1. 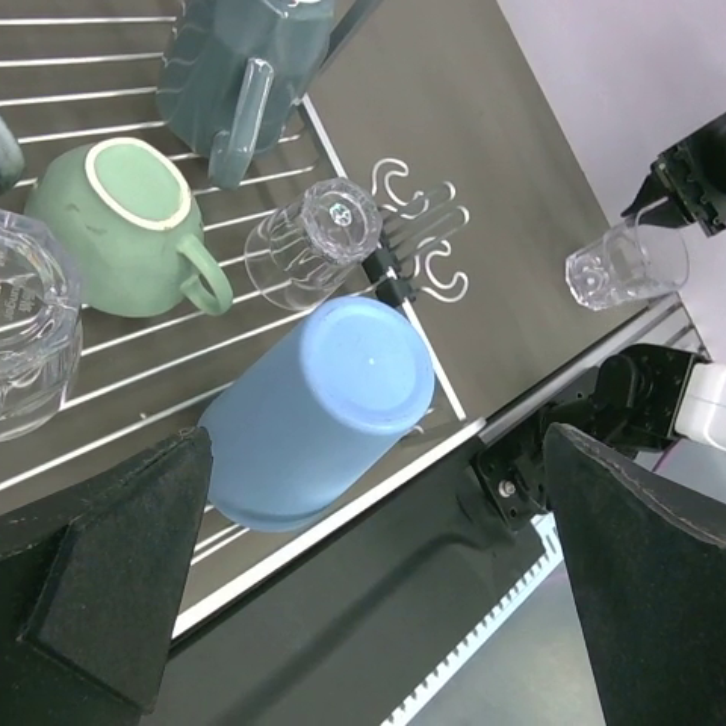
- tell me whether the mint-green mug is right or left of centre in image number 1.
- left
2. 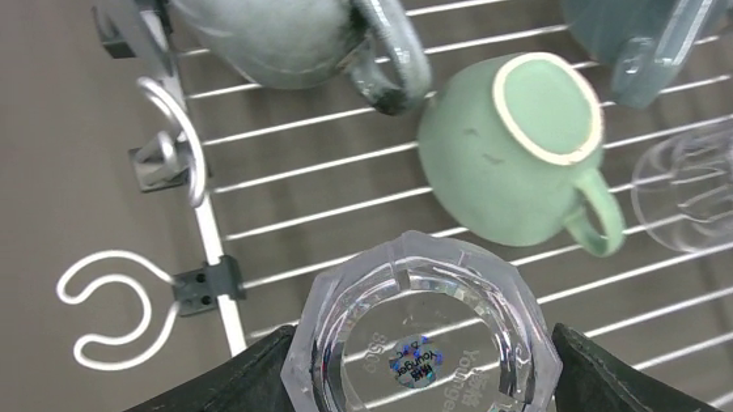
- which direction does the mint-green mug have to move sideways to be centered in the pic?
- left
